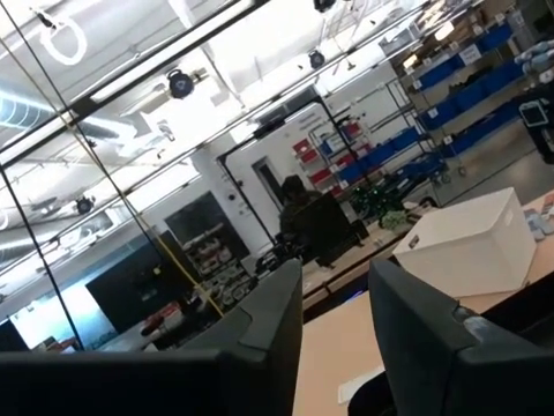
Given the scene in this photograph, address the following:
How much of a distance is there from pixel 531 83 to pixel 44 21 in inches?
149.56

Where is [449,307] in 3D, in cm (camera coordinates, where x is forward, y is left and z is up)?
(7.1, -3.4, -2.0)

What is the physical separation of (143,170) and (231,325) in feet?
17.136

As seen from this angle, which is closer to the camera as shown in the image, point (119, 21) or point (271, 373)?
point (271, 373)

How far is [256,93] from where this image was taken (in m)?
5.019

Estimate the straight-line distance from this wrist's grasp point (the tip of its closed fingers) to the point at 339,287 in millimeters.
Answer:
2062

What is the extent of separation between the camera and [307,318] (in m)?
2.113

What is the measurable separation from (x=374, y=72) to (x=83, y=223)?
4221mm

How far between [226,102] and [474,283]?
4409 mm

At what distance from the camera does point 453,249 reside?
1098mm

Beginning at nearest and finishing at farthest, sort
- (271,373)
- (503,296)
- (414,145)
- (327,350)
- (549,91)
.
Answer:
(271,373)
(503,296)
(327,350)
(549,91)
(414,145)

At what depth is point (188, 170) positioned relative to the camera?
5.032 meters

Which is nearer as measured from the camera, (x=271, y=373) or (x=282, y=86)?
(x=271, y=373)

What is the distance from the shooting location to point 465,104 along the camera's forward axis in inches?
179.47

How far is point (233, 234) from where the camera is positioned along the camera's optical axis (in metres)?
5.017

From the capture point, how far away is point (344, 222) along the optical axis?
96.82 inches

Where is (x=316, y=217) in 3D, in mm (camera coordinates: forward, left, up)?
(2460, -268, -65)

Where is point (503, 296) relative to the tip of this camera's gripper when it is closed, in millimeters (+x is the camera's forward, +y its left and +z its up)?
(930, -648, -240)

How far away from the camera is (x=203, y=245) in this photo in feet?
16.526

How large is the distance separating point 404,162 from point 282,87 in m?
1.901

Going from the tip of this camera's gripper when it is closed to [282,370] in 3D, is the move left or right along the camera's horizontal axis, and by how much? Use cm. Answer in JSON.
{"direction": "left", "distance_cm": 1.8}

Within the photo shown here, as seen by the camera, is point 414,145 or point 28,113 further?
point 414,145

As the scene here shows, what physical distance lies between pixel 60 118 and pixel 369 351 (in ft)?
6.622

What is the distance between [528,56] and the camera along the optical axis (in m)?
3.057

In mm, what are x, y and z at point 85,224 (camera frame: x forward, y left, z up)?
(4835, 2368, -211)

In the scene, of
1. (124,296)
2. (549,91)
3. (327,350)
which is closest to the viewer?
(327,350)

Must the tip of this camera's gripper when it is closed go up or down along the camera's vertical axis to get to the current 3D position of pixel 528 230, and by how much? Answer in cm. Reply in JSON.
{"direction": "down", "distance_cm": 5.4}
